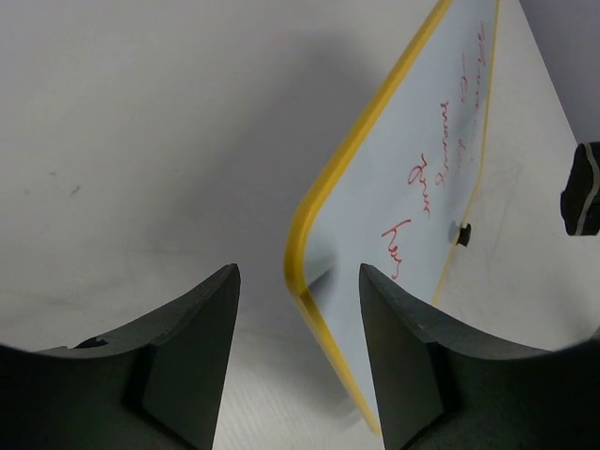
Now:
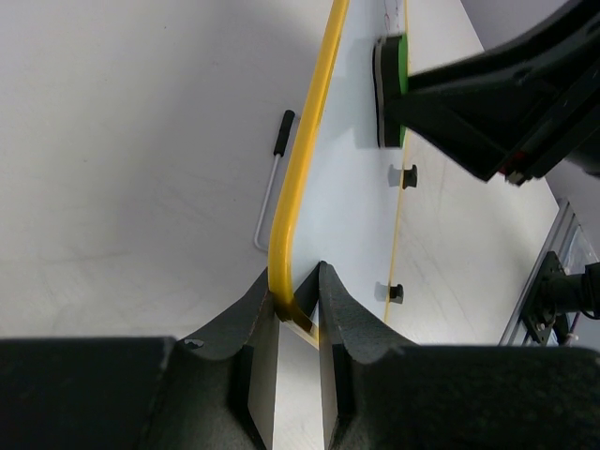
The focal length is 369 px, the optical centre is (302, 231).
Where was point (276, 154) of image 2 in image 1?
hidden
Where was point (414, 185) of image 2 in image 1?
[465, 244]
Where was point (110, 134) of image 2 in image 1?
[195, 162]
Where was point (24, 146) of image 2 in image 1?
[129, 164]
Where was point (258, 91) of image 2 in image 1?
[326, 138]
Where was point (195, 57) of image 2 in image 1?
[276, 104]
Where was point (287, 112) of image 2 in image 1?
hidden
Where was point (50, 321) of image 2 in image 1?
[120, 312]
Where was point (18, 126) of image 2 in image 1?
[127, 147]
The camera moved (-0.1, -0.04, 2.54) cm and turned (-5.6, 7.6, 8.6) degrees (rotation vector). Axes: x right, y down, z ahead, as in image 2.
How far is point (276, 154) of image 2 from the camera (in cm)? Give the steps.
Match in image 1: hidden, so can't triangulate
Depth ≈ 34.5 cm
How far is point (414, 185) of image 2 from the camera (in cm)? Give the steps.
Match in image 1: (465, 244)
Lens distortion: small
Without the rotation = (465, 244) rotated by (5.6, -7.6, -8.6) degrees = (408, 188)
Shift in x = 408 − 414 = -6 px, too small to triangulate
Depth ≈ 44.2 cm
